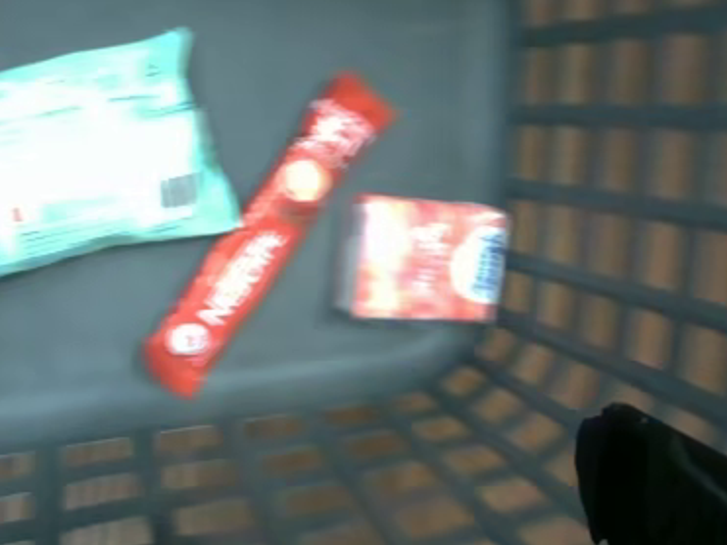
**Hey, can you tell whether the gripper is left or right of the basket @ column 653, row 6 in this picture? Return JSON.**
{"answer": "left"}

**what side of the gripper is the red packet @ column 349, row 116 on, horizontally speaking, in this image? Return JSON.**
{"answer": "right"}

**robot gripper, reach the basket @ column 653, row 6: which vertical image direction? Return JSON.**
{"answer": "up"}

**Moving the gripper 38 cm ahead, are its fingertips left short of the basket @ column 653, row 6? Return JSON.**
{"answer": false}

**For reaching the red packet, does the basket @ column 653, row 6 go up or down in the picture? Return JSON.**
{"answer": "down"}

